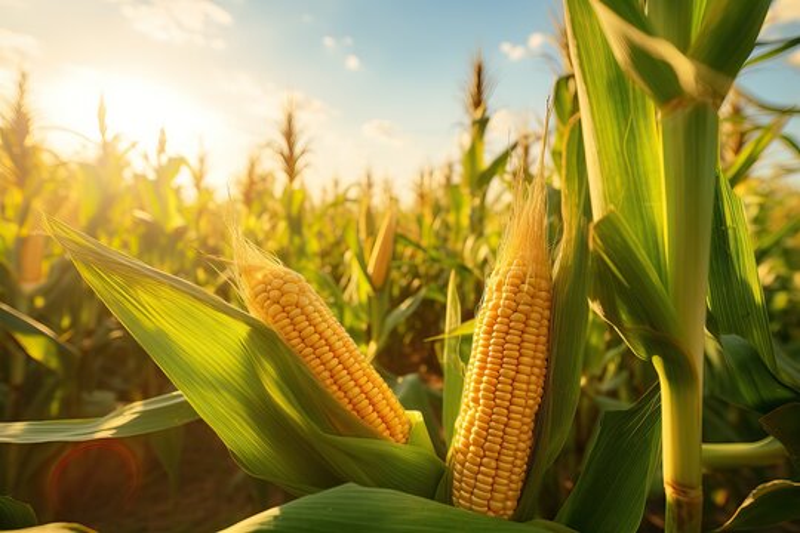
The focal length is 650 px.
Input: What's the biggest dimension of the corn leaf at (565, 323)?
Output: 230 mm.
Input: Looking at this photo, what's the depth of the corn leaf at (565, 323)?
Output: 380 mm.
